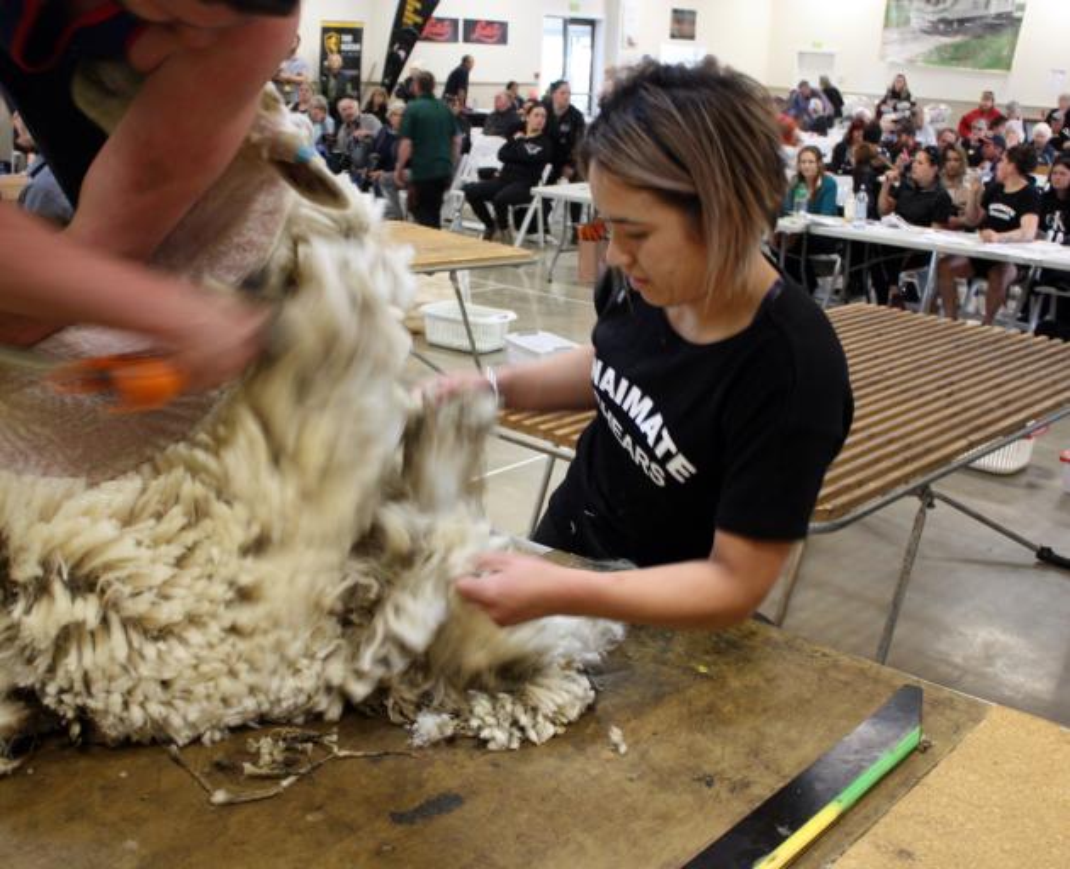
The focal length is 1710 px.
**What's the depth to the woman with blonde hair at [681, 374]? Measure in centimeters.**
225.8 cm

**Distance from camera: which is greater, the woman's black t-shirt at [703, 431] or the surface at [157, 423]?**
the woman's black t-shirt at [703, 431]

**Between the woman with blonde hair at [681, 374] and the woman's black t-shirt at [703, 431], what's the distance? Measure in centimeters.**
8.6 cm

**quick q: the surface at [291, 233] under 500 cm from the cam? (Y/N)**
Y

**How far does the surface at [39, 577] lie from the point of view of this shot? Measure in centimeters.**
188.3 cm

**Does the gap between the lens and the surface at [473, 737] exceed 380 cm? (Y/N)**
N

